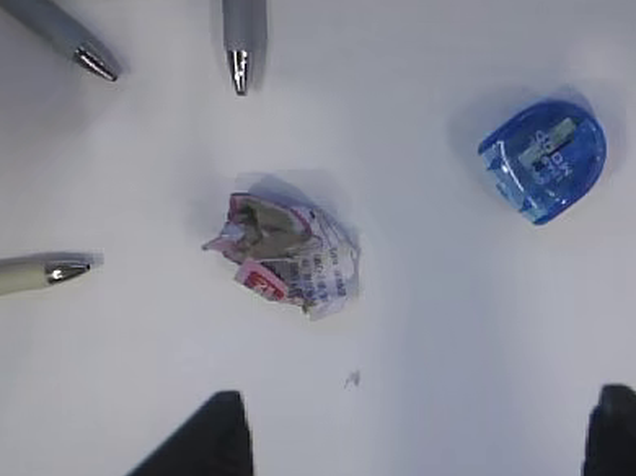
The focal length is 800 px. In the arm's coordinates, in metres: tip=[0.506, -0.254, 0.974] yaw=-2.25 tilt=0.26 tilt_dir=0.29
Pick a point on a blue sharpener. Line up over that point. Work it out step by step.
Blue sharpener: at (547, 157)
Spot straight below the gripper: (505, 187)
Gap right in the picture ≈ 0.013 m
Gap up in the picture ≈ 0.012 m
Picture right, in the arm's axes = (cos(yaw), sin(yaw)) = (cos(-2.25), sin(-2.25)) = (-0.628, -0.778)
Picture up, in the arm's axes = (-sin(yaw), cos(yaw)) = (0.778, -0.628)
Move = gap right · picture right + gap up · picture up = 0.013 · (-0.628, -0.778) + 0.012 · (0.778, -0.628) = (0.001, -0.018) m
Target = tip + move = (0.506, -0.254) + (0.001, -0.018) = (0.507, -0.272) m
Length of the move = √(0.001² + (-0.018)²) = 0.018 m
Already lined up (within 0.02 m)? 0.018 < 0.02, so yes
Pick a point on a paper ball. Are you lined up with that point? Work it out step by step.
Paper ball: at (284, 251)
Spot straight below the gripper: (505, 187)
Gap right in the picture ≈ -0.079 m
Gap up in the picture ≈ -0.025 m
Picture right, in the arm's axes = (cos(yaw), sin(yaw)) = (cos(-2.25), sin(-2.25)) = (-0.628, -0.778)
Picture up, in the arm's axes = (-sin(yaw), cos(yaw)) = (0.778, -0.628)
Move = gap right · picture right + gap up · picture up = -0.079 · (-0.628, -0.778) + (-0.025) · (0.778, -0.628) = (0.030, 0.077) m
Target = tip + move = (0.506, -0.254) + (0.030, 0.077) = (0.536, -0.177) m
Length of the move = √(0.030² + 0.077²) = 0.083 m
Lined up (within 0.02 m)? 0.083 ≥ 0.02, so no
